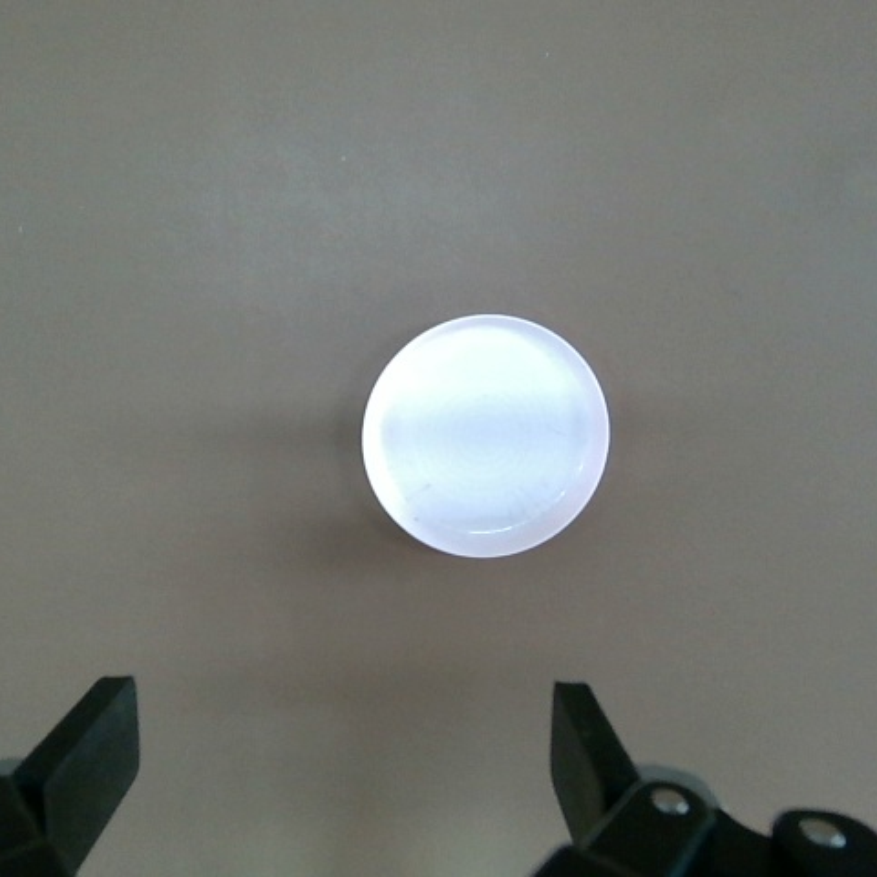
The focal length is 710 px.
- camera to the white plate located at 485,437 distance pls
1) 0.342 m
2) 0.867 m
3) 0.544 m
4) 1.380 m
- 3) 0.544 m
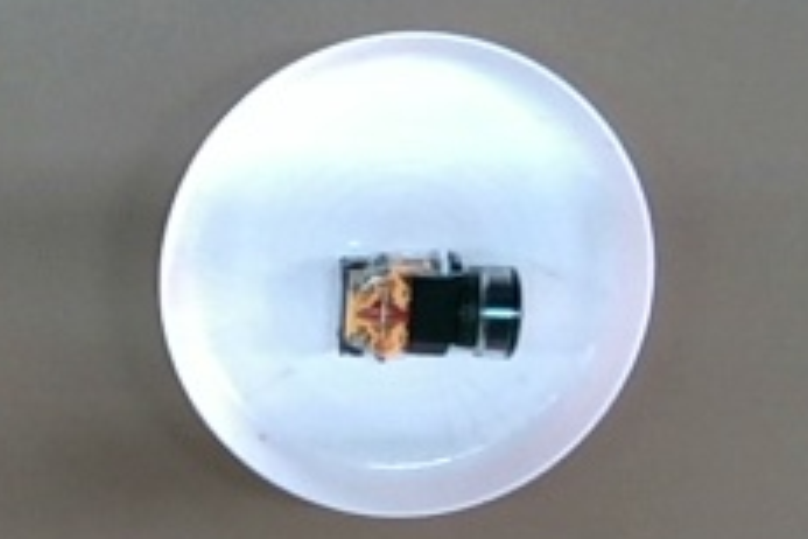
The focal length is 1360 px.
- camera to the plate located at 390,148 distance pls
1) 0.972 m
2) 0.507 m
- 2) 0.507 m
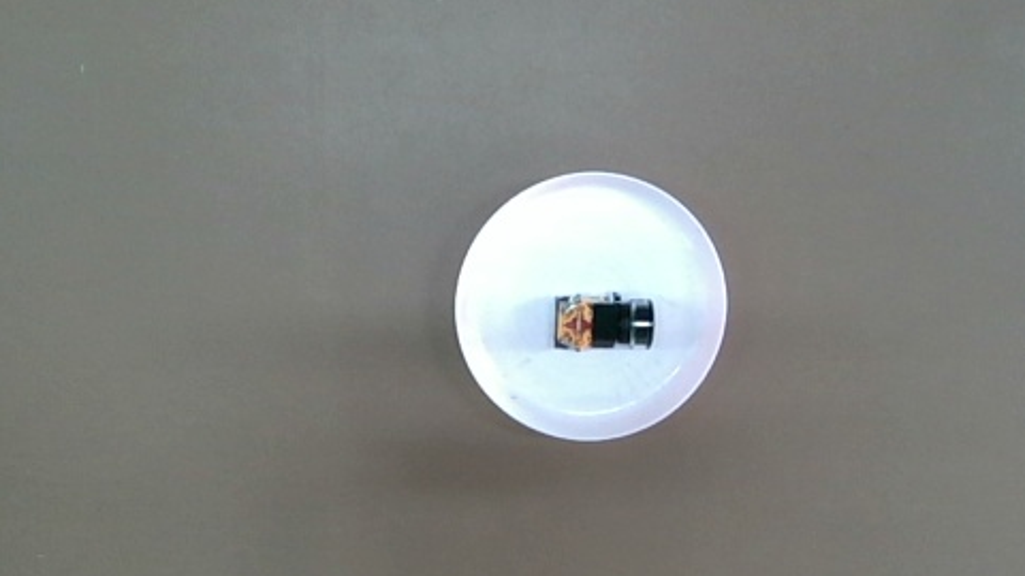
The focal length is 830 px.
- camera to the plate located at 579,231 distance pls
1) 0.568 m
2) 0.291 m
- 1) 0.568 m
